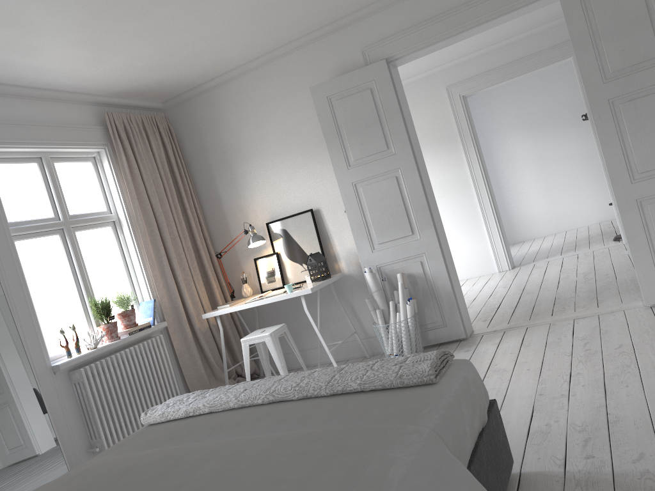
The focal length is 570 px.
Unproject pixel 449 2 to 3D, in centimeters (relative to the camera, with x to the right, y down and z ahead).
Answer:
(93, -183, 431)

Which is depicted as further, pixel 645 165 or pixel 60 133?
pixel 60 133

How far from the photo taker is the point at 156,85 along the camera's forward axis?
4922 mm

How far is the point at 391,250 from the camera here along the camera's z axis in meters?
4.66

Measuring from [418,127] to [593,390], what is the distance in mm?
5227

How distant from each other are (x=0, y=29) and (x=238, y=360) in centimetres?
323

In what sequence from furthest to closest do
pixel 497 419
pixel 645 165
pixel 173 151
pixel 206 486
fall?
pixel 173 151
pixel 645 165
pixel 497 419
pixel 206 486

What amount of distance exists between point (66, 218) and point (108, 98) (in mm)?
1168

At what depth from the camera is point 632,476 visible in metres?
2.07

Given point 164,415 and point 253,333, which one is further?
point 253,333

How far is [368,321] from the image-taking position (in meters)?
4.97

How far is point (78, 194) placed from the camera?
4.54m

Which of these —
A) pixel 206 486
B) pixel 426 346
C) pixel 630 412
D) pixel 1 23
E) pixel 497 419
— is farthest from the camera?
pixel 426 346

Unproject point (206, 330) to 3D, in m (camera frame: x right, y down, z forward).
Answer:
(-1.08, 0.77, 5.06)

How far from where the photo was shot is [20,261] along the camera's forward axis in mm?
3921

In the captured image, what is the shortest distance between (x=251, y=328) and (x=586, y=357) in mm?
3103

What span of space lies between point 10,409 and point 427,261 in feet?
10.1

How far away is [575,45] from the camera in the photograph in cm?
395

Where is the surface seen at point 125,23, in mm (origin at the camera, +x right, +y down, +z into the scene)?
(-1280, -1394, 3599)

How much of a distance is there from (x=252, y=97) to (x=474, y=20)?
6.58ft

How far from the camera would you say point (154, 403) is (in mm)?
4361

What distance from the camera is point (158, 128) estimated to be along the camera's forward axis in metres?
5.28
